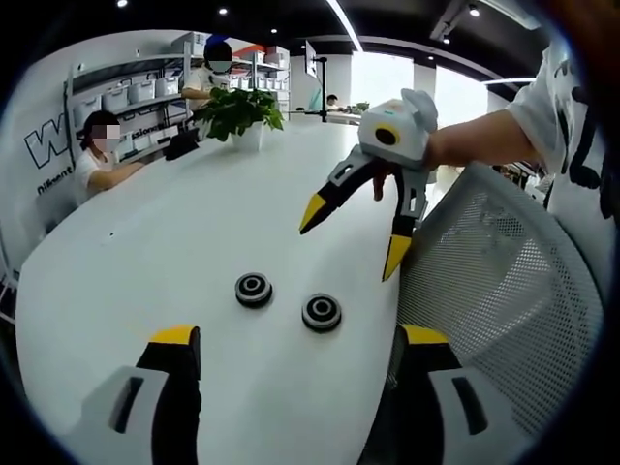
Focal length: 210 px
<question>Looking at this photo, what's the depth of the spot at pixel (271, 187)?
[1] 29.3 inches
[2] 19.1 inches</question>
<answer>2</answer>
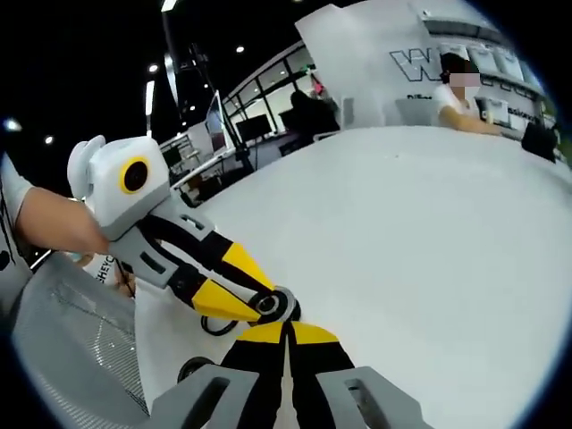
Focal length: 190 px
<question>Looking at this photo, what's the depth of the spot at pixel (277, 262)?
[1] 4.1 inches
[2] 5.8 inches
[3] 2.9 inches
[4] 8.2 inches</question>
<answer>4</answer>
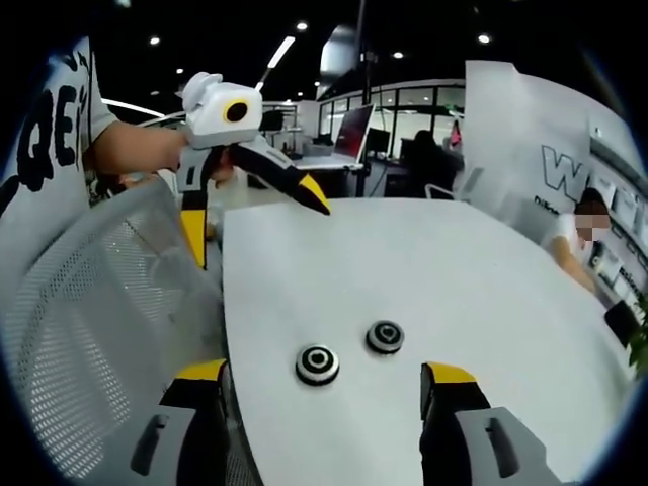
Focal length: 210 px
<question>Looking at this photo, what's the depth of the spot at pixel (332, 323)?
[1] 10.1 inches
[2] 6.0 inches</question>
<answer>1</answer>
